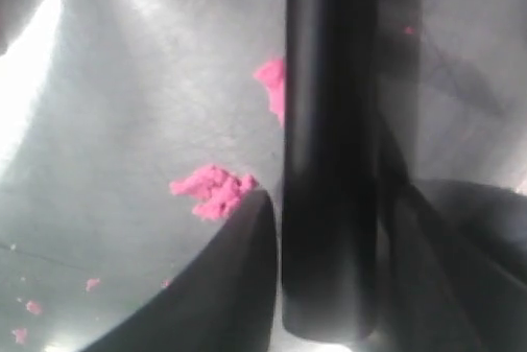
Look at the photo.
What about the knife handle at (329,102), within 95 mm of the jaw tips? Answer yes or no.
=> Yes
